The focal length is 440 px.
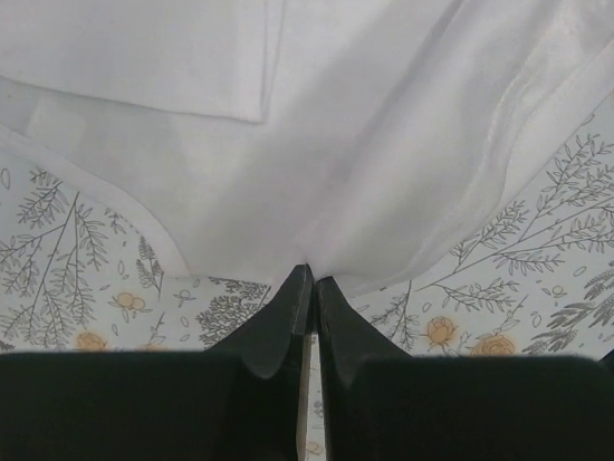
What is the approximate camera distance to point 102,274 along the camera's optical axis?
0.259 m

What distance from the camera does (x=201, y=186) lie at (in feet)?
0.774

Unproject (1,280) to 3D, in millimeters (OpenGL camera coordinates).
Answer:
(-182, -30, -262)

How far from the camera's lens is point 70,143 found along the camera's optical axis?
8.96 inches

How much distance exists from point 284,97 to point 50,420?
20.0 centimetres

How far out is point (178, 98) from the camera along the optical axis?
0.217 m

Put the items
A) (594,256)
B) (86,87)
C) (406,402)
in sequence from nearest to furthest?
1. (406,402)
2. (86,87)
3. (594,256)

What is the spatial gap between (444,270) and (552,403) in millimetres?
232

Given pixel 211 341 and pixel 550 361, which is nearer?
pixel 550 361

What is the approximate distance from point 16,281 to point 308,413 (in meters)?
0.251

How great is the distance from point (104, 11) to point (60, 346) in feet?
0.666

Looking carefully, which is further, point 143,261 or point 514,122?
point 143,261

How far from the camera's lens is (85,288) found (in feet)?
0.864

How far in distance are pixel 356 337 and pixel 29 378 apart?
6.3cm

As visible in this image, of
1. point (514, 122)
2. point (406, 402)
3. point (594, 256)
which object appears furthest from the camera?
point (594, 256)

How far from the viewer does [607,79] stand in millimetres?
182

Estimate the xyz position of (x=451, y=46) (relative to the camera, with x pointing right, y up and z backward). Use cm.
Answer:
(6.0, 7.7, -17.9)

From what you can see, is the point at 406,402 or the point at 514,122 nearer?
the point at 406,402

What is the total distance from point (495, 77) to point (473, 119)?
20mm

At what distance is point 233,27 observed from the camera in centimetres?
20.4

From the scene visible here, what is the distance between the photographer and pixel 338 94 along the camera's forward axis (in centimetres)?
21.2

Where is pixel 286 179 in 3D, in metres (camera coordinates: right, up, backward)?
(-0.011, 0.027, -0.231)

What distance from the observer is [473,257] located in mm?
250
